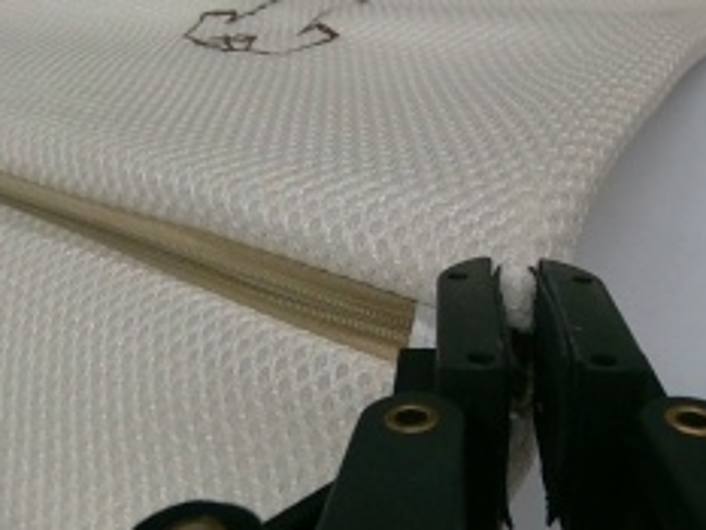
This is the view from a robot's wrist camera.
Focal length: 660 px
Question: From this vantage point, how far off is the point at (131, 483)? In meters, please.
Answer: about 0.135 metres

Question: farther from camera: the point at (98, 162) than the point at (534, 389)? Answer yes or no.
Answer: yes

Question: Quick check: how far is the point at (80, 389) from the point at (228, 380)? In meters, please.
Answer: about 0.042 metres

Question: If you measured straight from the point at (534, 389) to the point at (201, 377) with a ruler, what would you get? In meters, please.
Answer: about 0.085 metres

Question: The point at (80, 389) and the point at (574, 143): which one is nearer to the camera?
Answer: the point at (574, 143)

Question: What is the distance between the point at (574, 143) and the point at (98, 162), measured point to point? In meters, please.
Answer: about 0.128 metres

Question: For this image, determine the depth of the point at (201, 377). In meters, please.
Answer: about 0.152 metres

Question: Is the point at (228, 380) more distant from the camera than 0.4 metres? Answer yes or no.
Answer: no

